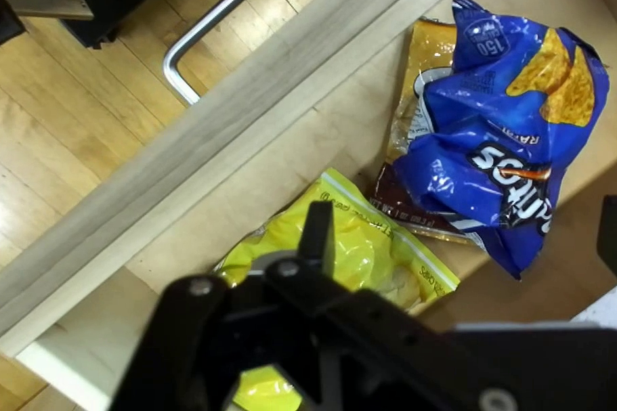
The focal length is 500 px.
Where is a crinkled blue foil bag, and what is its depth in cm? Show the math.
Position in the image: (513, 110)
Edge pixels: (418, 98), (568, 165)
Span in pixels = sqrt((568 - 418)^2 + (165 - 98)^2) = 164 px
Real span: about 8.0 cm
Depth = focal length * real span / span in pixels = 500 * 8.0 / 164 = 24.4 cm
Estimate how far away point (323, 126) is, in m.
0.308
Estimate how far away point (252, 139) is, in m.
0.212
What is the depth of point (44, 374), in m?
0.235
